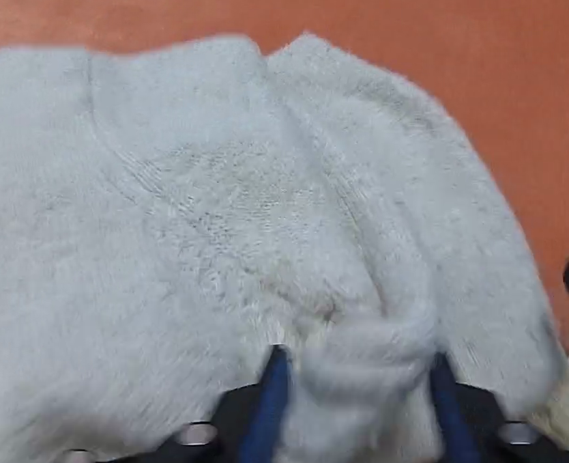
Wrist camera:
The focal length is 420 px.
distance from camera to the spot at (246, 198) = 176 mm
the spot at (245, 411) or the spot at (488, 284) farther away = the spot at (488, 284)
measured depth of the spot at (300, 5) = 355 mm
